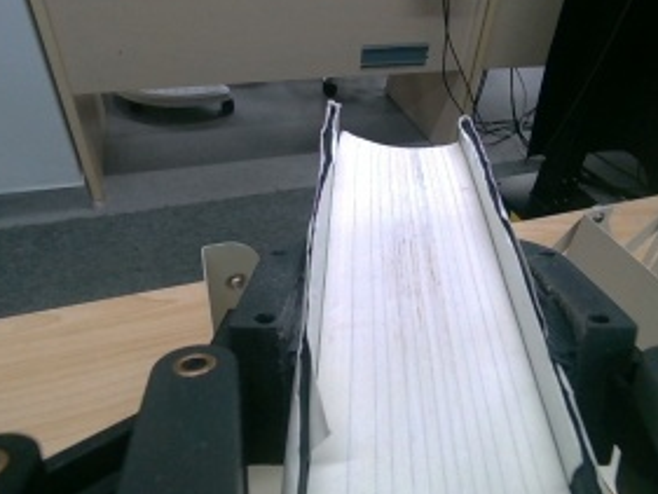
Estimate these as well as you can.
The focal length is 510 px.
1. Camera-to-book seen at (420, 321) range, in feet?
Approximately 0.3 ft.
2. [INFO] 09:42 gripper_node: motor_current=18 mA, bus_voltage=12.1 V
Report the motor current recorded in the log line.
18 mA
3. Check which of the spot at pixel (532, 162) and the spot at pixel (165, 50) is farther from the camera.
The spot at pixel (532, 162) is the farther one.
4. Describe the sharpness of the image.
Slightly soft and grainy
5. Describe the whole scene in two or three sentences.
A black gripper holds a thick book with white page edges and dark covers, seen edge-on. Below it is a light wooden surface, and behind are a grey carpeted floor, beige furniture panels and some loose black cables.
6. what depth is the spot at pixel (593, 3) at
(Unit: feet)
4.2 ft, roughly.
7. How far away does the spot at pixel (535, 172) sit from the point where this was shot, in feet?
About 6.1 ft from the camera.
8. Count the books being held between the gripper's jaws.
One
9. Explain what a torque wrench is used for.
It tightens a bolt or nut to a specific torque so that it is neither too loose nor too tight.
